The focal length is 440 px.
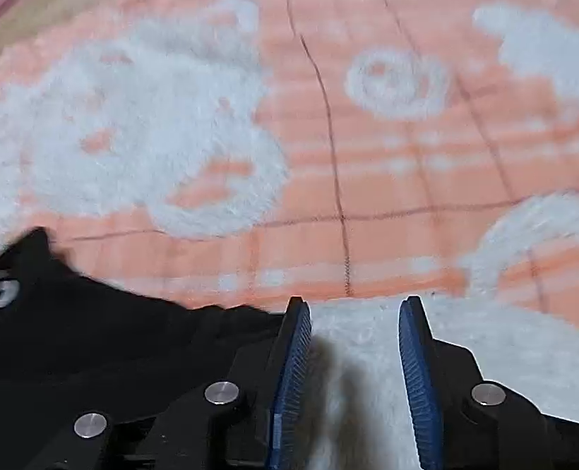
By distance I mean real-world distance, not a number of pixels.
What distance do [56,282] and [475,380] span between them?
17.5 centimetres

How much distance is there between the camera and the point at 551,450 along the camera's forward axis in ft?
0.182

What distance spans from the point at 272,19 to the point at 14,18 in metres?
0.524

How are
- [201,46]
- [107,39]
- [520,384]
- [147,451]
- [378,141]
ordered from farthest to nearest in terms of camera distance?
[107,39] → [201,46] → [378,141] → [520,384] → [147,451]

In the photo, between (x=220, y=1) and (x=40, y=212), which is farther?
(x=220, y=1)

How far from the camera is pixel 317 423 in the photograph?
144 millimetres

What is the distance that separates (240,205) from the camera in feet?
0.682

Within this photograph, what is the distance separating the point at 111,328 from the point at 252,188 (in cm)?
9.5

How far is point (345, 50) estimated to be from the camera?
0.891 feet

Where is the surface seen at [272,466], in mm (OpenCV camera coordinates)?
(-4, 39, 67)

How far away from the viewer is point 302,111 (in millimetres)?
241

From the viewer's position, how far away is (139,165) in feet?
0.786

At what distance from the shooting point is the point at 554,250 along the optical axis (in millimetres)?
161

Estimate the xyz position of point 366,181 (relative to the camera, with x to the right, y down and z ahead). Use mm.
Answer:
(36, -25, 203)

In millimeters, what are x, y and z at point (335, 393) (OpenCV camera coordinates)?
(15, 57, 149)

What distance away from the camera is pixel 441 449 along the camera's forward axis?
2.52 inches

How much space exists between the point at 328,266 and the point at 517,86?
16.4 cm

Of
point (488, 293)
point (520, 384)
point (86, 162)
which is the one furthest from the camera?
point (86, 162)

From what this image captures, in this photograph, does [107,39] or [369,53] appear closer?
[369,53]

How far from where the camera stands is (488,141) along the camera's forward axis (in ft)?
0.670

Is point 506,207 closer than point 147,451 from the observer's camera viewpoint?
No

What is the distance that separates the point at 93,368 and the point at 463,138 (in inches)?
7.99

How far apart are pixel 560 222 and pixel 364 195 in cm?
9.2
